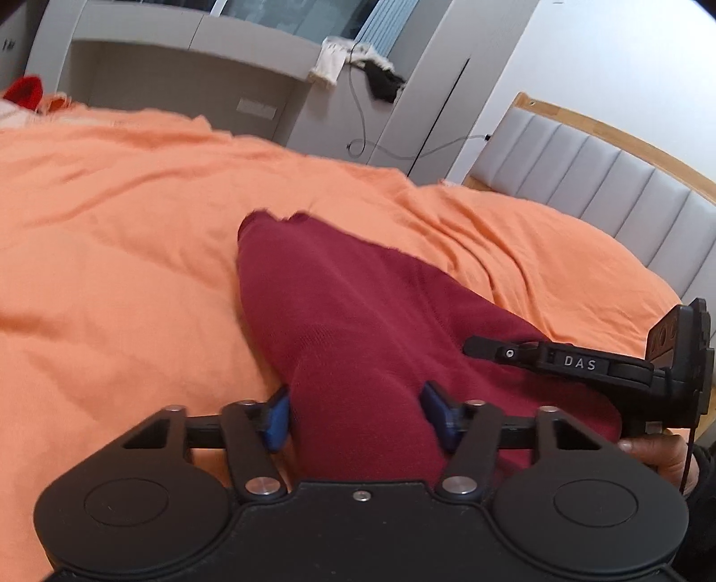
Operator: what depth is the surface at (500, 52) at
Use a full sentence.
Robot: The image puts the surface at (500, 52) at a depth of 149.1 cm.
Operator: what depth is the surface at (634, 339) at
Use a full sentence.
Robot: The image puts the surface at (634, 339) at a depth of 42.4 cm.
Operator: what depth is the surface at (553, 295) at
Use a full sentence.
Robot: The image puts the surface at (553, 295) at a depth of 47.3 cm.
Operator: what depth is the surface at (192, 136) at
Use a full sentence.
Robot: The image puts the surface at (192, 136) at a depth of 39.6 cm.
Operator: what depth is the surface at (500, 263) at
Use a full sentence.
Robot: The image puts the surface at (500, 263) at a depth of 43.3 cm.
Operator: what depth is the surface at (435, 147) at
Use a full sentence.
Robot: The image puts the surface at (435, 147) at a depth of 183.0 cm.
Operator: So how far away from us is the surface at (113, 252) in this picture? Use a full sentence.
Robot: The camera is separated from the surface at (113, 252) by 17.2 cm.
